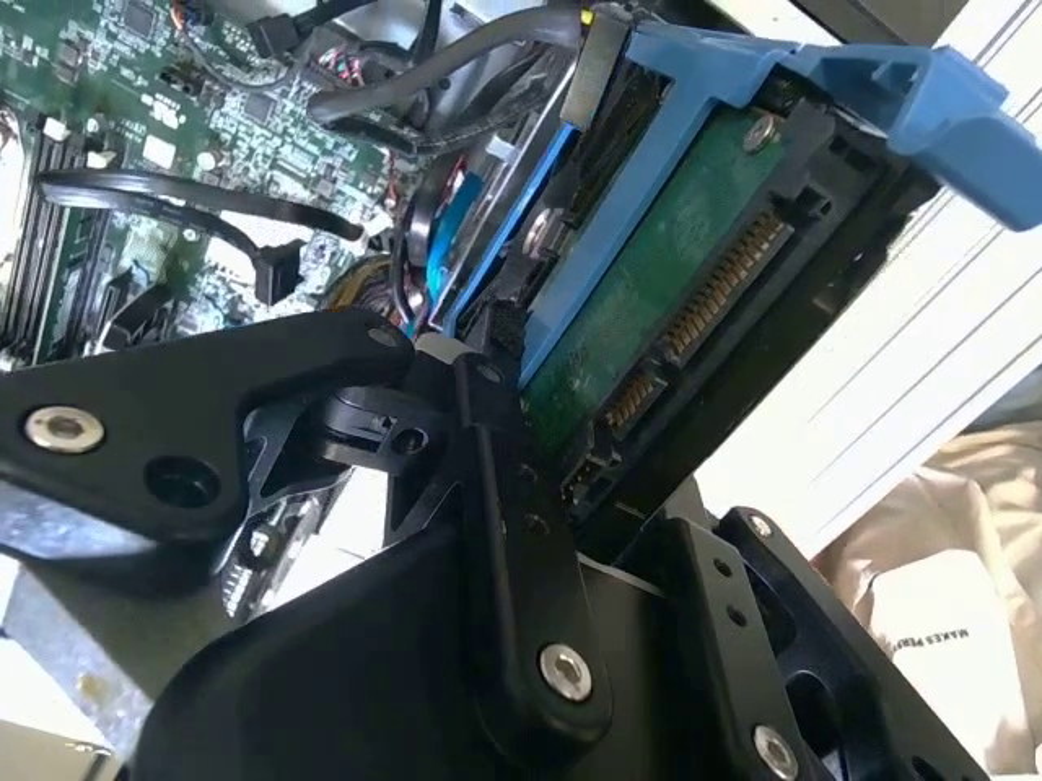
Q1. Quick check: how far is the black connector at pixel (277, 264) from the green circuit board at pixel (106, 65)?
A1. I'd say 22.0 cm.

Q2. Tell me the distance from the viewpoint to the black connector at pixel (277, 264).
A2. It's roughly 16.7 cm from the lens.

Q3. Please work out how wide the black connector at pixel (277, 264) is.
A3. 1.1 cm wide.

